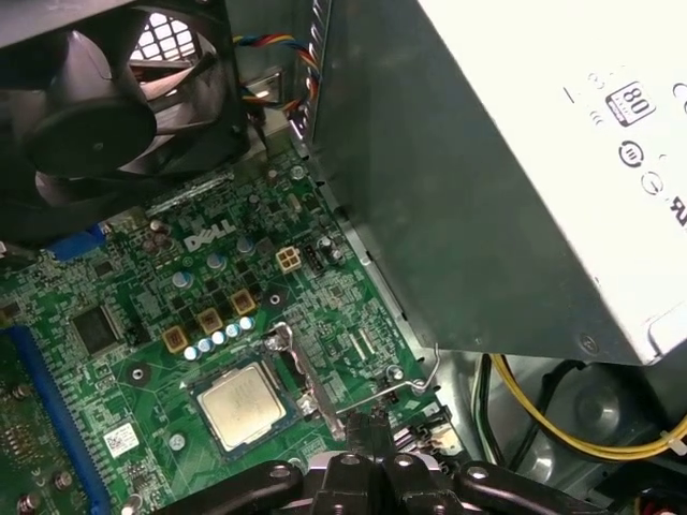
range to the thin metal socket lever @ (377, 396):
219 mm
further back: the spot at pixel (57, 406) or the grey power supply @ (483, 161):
the spot at pixel (57, 406)
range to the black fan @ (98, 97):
114 mm
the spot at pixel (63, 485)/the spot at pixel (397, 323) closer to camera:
the spot at pixel (63, 485)
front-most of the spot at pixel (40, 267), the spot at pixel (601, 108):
the spot at pixel (601, 108)
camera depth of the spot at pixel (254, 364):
208 mm
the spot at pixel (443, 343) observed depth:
201 mm
